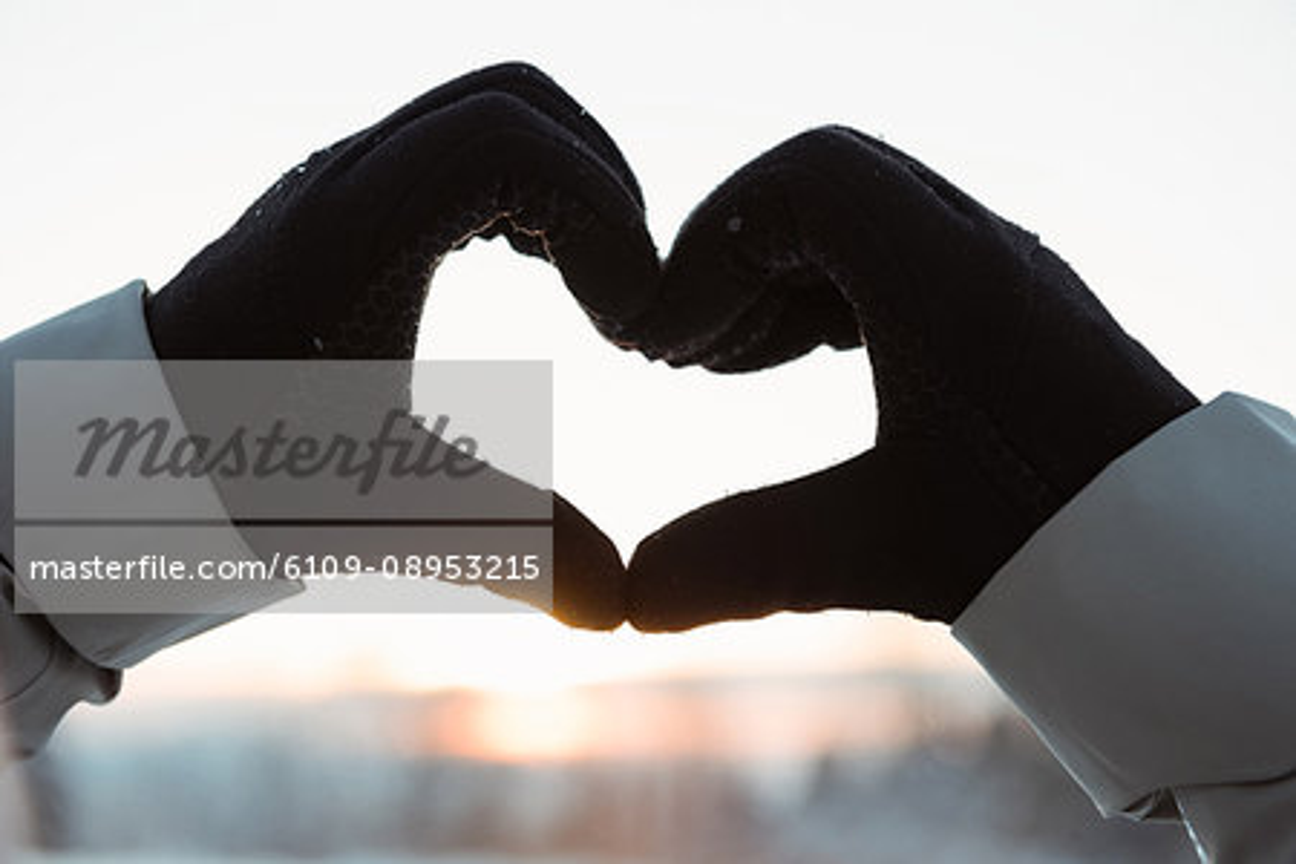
The distance between the lens and the black glove located at 940,387 is 52.6 cm.
The black glove located at 940,387 is approximately 12.5 cm in width.
